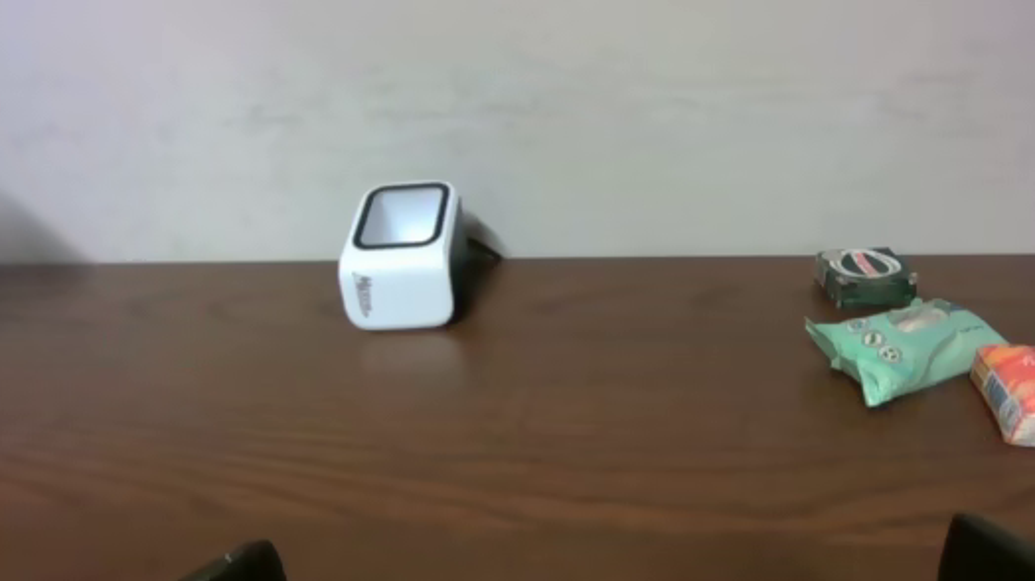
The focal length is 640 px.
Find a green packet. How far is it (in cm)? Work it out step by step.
Pixel: (901, 348)
Opposite edges: (832, 365), (996, 332)
Size in the image = √((996 - 832)² + (365 - 332)²) = 167 px
Real size ≈ 10.9 cm
Distance from the camera = focal length × real size / size in the image = 640 × 10.9 / 167 = 41.8 cm
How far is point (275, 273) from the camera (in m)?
0.644
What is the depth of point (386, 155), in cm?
59.8
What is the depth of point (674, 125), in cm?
55.4
